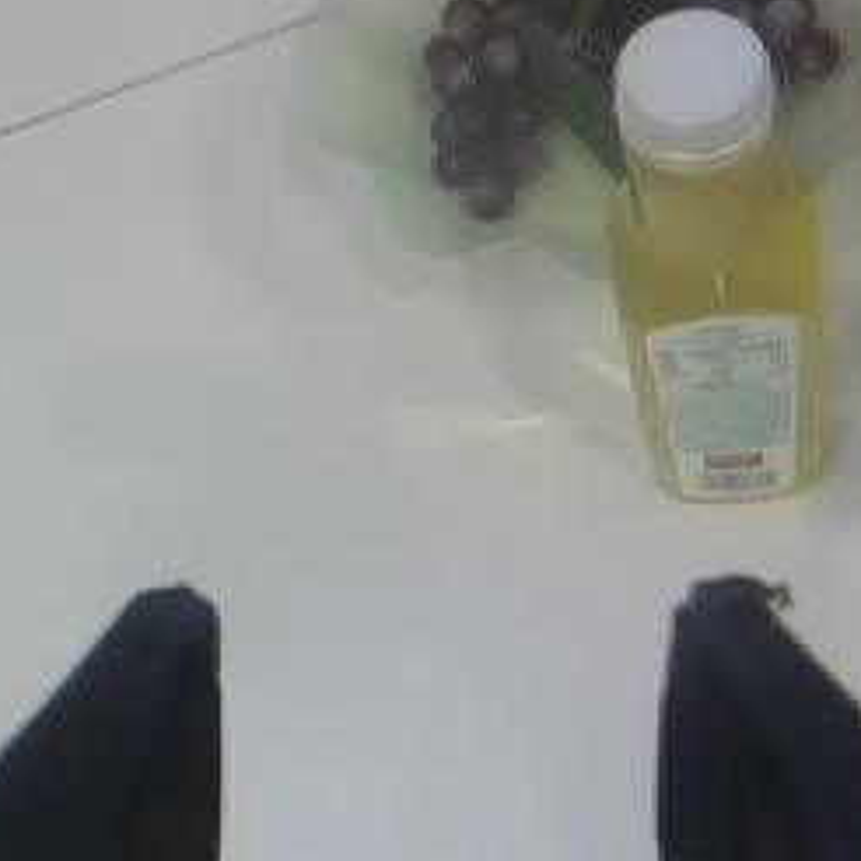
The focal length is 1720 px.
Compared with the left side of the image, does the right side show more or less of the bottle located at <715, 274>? more
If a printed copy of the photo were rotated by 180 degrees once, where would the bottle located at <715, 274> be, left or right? left
